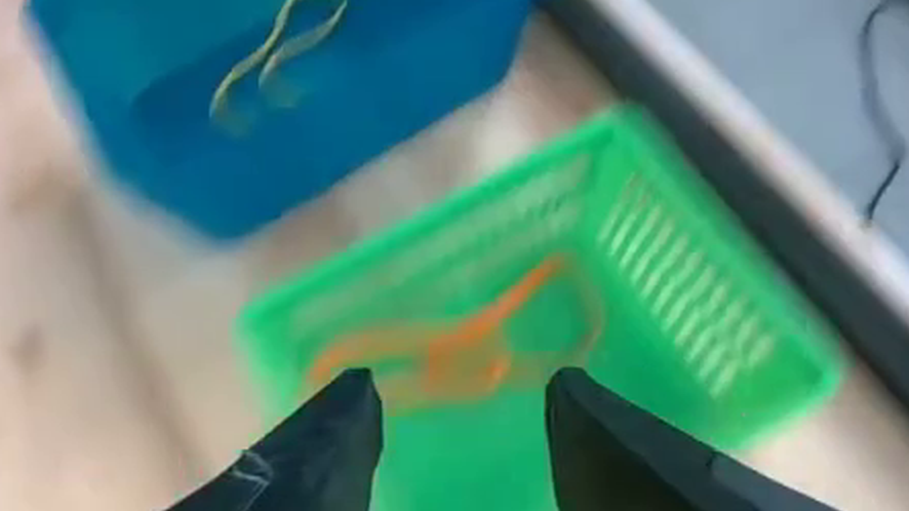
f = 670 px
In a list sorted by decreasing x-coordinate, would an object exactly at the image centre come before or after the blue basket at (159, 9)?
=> before
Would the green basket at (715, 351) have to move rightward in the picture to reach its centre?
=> no
